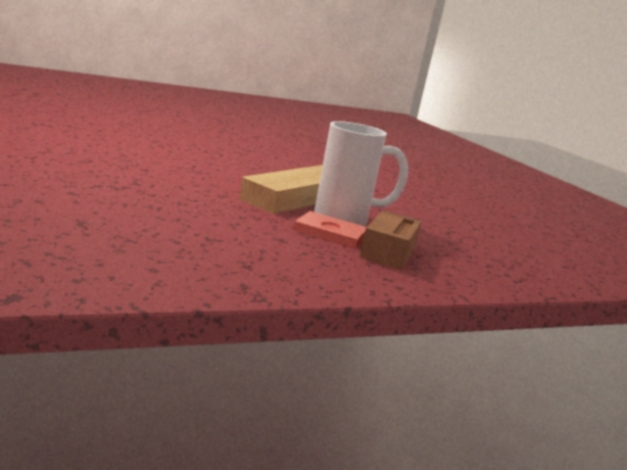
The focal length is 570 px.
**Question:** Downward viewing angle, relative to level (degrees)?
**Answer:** Roughly 21°

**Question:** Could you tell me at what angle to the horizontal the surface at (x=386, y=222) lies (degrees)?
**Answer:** Roughly 0°

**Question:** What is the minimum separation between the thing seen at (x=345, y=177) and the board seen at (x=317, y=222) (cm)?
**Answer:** Roughly 0.5cm

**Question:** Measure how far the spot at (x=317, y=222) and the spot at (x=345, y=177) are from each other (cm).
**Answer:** Roughly 6.1cm

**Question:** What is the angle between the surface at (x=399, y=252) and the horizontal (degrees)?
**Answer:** Roughly 90°

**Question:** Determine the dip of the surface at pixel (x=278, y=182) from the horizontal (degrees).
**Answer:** Roughly 0°

